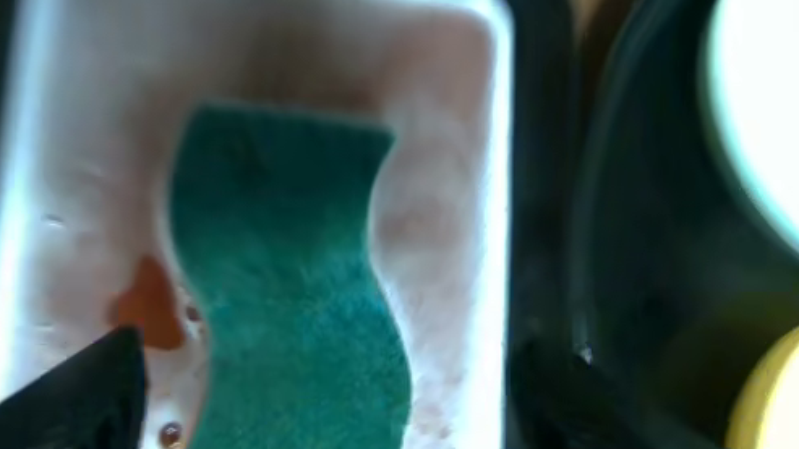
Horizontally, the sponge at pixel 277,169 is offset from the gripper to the left.
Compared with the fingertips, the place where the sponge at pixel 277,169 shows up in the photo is higher.
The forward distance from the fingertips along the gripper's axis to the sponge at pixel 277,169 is 9.9 centimetres.
